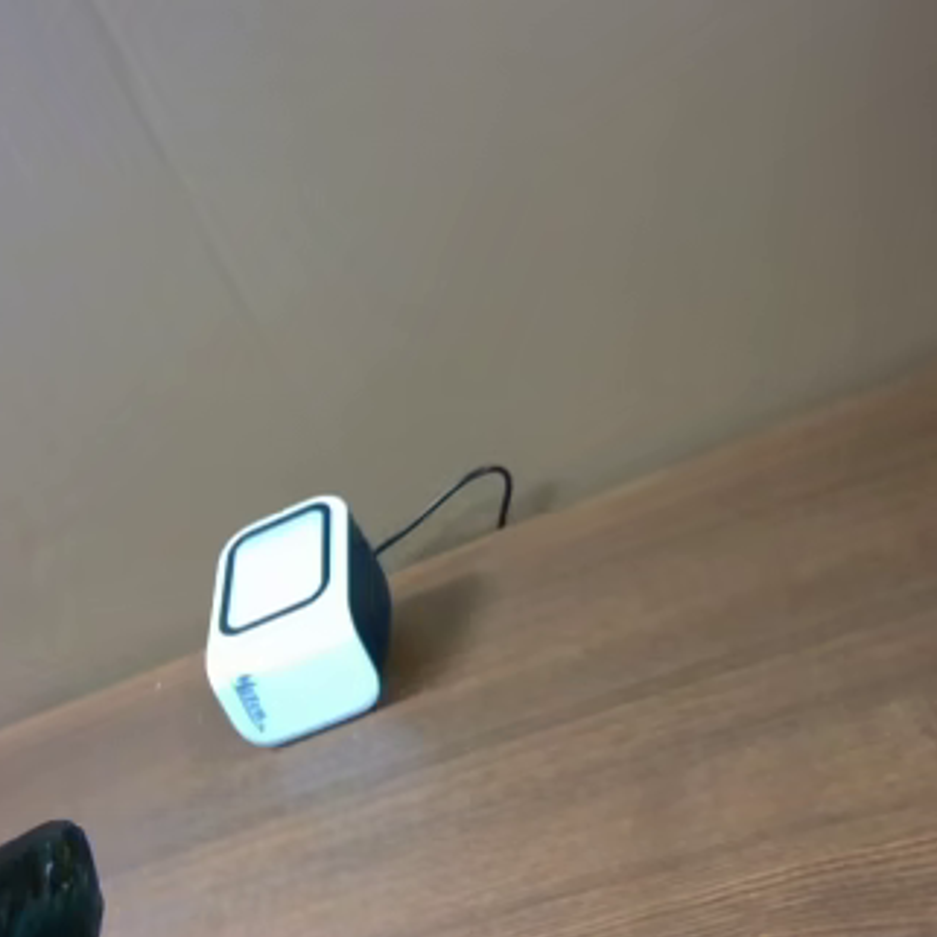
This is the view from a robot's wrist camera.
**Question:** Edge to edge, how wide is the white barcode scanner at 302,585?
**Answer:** 110 millimetres

